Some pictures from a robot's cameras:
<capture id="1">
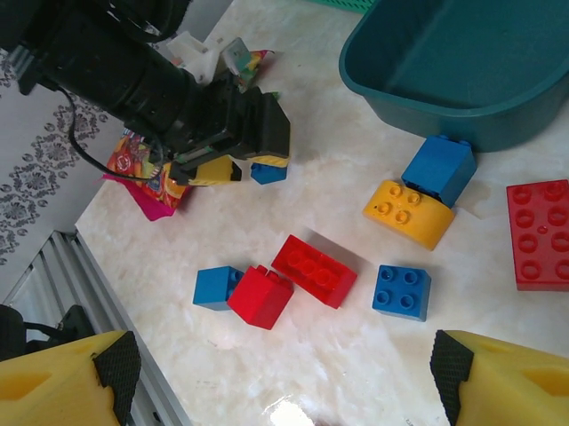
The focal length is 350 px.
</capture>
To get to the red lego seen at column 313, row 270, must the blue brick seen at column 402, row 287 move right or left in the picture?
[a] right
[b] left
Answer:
b
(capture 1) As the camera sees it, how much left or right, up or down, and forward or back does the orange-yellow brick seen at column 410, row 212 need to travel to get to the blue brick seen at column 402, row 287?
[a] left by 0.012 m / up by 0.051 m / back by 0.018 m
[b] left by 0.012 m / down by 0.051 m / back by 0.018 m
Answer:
b
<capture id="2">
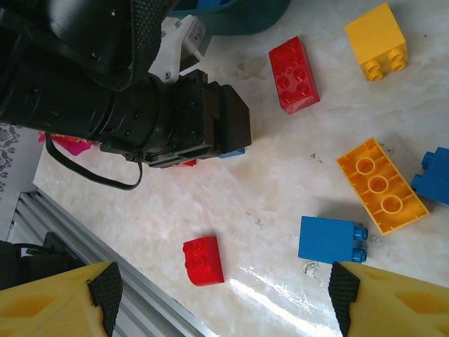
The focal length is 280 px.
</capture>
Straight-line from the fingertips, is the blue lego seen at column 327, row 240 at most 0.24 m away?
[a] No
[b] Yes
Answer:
b
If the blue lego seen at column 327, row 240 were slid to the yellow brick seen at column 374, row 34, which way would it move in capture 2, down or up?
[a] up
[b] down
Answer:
a
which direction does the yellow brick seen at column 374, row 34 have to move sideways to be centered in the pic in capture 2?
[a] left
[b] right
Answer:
a
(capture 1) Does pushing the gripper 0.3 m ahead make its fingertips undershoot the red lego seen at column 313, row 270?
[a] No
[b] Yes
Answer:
a
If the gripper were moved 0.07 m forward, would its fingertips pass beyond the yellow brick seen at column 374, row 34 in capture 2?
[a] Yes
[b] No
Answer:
b
